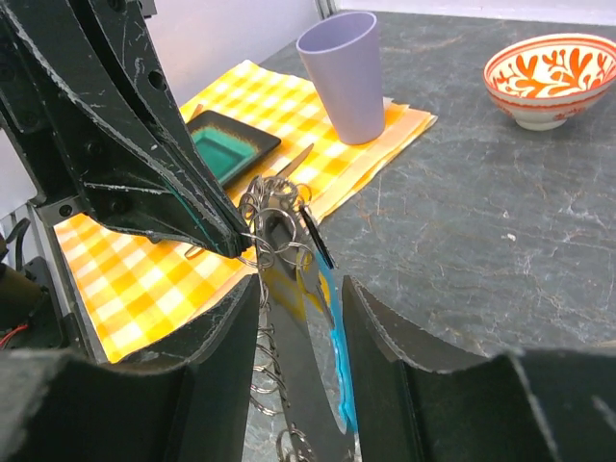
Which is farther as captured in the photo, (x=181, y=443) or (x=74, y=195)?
(x=74, y=195)

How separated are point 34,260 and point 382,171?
491 millimetres

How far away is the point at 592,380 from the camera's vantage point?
33 mm

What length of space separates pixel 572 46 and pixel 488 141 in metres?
0.119

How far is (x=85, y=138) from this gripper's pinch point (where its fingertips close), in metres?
0.115

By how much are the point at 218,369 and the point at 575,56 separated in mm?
466

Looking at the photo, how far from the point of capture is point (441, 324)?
0.287 meters

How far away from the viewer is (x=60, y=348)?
39.2cm

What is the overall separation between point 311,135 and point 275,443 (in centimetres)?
37.0

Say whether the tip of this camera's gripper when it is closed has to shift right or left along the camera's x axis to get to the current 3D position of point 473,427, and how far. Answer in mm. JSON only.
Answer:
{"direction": "right", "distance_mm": 21}

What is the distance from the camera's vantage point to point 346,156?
17.80 inches

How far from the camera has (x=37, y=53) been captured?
13.3 cm

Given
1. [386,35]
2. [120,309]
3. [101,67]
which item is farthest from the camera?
[386,35]

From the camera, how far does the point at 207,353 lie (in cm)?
7.7

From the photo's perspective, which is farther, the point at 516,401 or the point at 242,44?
the point at 242,44

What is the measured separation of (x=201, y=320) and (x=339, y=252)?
0.272 m

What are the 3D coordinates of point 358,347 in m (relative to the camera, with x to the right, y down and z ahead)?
(0.015, 0.034, 0.109)

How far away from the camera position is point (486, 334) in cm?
27.1

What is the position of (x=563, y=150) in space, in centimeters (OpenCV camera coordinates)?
(24.7, -7.8, 35.8)

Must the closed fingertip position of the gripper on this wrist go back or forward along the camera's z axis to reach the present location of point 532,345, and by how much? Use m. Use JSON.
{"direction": "forward", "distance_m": 0.108}

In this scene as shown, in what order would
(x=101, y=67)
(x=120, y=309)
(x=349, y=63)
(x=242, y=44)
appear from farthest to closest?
(x=242, y=44), (x=120, y=309), (x=349, y=63), (x=101, y=67)

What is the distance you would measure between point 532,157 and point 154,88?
1.156 feet

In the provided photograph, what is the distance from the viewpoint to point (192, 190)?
151mm

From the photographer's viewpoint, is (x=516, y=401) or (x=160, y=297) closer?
(x=516, y=401)

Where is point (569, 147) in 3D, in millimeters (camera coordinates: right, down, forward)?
(253, -81, 358)

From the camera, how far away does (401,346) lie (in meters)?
0.081

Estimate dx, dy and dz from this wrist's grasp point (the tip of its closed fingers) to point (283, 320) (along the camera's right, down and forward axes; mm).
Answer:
(-8, 16, 8)
